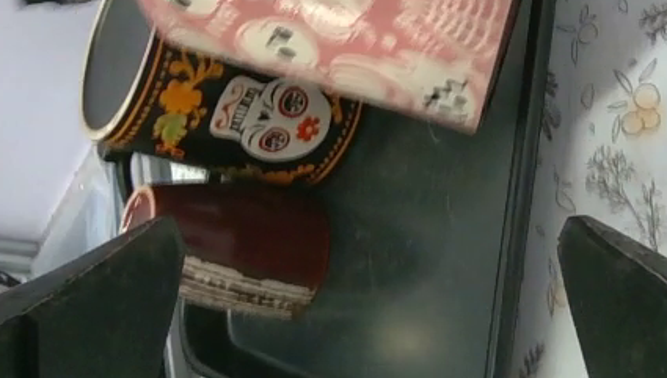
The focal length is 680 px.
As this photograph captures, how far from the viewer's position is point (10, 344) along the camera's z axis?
0.279 feet

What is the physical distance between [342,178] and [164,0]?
16.5 centimetres

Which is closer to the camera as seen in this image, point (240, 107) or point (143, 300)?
point (143, 300)

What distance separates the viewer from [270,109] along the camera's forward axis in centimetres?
31.5

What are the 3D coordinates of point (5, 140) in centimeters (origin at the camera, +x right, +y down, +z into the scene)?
(-32.2, -4.9, 68.5)

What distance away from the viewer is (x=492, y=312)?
0.25 metres

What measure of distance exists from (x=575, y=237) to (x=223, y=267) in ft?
0.67

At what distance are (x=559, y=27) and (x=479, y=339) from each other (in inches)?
4.81

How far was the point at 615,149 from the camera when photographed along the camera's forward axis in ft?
0.73

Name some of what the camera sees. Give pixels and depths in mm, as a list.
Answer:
- dark red cup (245,242): 321 mm
- black tray (455,297): 270 mm
- black skull mug (236,112): 309 mm

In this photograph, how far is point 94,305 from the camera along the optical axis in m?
0.11

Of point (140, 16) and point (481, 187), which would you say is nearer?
point (481, 187)

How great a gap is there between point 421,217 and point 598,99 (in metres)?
0.09

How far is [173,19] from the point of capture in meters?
0.20

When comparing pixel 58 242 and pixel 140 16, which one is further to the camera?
pixel 58 242

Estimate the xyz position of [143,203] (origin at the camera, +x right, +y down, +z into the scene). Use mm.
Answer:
(-86, 6, 317)

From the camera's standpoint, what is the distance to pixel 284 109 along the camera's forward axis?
0.32m

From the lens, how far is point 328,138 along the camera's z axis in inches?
13.26
